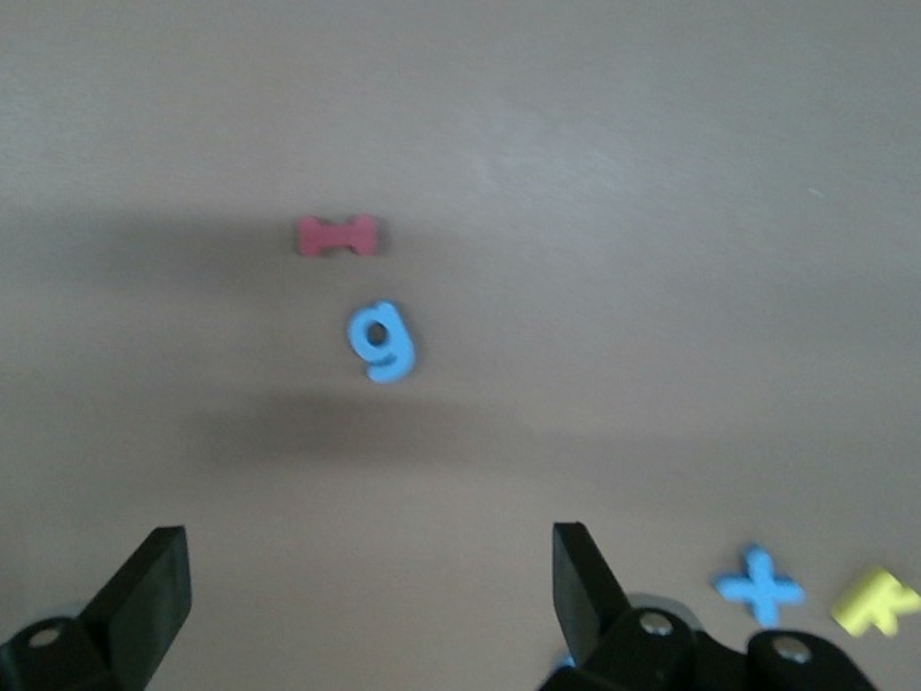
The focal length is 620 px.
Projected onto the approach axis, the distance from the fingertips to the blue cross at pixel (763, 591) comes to 0.118 m.
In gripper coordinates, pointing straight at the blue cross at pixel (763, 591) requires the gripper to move down.
